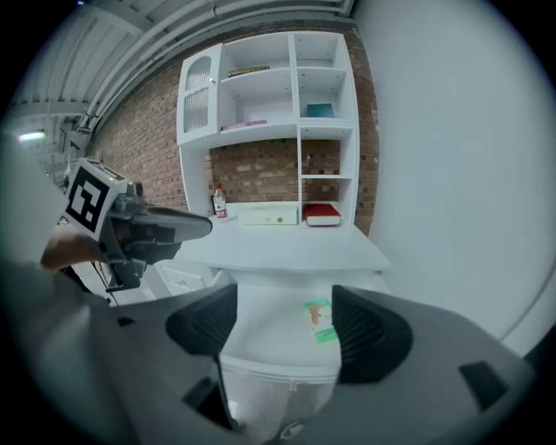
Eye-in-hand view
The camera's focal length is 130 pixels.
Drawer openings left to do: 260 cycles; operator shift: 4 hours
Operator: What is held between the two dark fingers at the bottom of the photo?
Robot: Nothing that can be seen
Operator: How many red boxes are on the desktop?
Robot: One red box
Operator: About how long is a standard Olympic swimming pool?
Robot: An Olympic swimming pool is 50 metres long.
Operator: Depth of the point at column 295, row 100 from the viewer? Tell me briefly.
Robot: The depth is 49.8 centimetres.
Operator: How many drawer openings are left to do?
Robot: There are 260 cycles left to do.
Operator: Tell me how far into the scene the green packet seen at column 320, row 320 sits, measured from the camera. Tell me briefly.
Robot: Maybe 30.7 centimetres.
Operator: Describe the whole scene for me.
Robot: A white desk with a tall hutch of shelves stands against a brick wall, with a plain pale wall to the right. A drawer is open at the front with a green and white packet inside, and a few items sit on the desktop and shelves. Another gripper with a black and white marker on it reaches in from the left.
